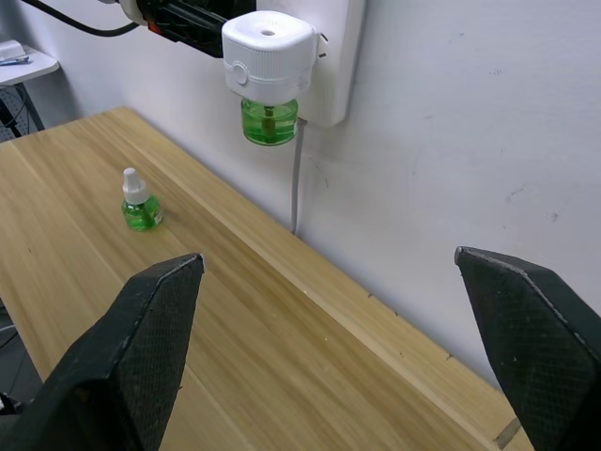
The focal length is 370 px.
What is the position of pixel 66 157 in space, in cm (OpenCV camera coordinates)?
(-39.1, -11.1, 60.4)

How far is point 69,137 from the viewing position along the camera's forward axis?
648mm

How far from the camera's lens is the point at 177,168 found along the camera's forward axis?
589 millimetres

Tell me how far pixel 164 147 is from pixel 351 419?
51.3 centimetres

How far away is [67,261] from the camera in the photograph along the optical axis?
45.2cm

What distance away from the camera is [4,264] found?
44.6 centimetres

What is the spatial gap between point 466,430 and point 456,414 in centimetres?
1.4

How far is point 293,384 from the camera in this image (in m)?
0.357

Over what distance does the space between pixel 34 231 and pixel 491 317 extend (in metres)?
0.568

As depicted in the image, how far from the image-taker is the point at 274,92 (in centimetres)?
23.4

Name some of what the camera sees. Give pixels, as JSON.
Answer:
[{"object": "green liquid bottle", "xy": [268, 122]}]

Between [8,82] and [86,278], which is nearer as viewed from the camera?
[86,278]

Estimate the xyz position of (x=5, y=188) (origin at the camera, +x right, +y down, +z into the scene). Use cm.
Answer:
(-44.6, -5.4, 54.5)

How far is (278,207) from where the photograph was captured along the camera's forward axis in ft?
1.652

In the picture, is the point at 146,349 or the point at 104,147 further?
the point at 104,147

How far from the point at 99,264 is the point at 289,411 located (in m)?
0.292

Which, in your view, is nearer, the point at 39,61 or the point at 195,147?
the point at 195,147

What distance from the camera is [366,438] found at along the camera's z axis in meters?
0.325
